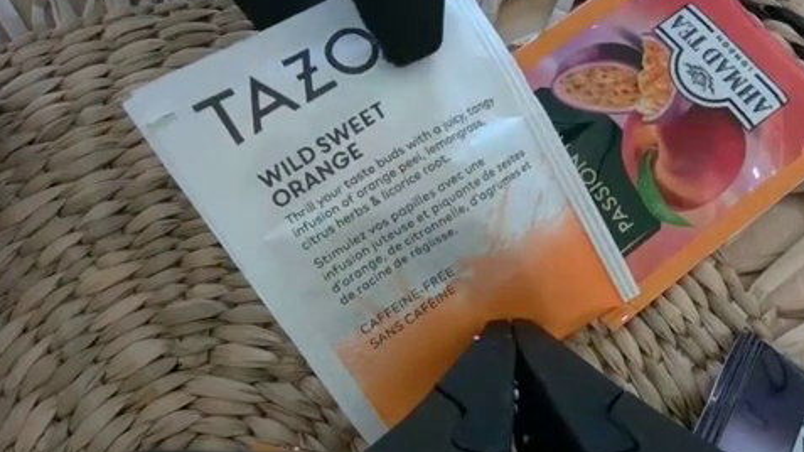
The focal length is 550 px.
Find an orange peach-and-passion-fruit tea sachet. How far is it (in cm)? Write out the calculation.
Pixel: (698, 118)
Edge pixels: (572, 14), (741, 227)
Size in pixels = √((741 - 572)² + (227 - 14)²) = 272 px
Actual size ≈ 6.5 cm
Distance from the camera = focal length · actual size / size in pixels = 550 · 6.5 / 272 = 13.1 cm
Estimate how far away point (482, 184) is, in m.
0.10
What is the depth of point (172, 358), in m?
0.11
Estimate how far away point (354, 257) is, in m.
0.10
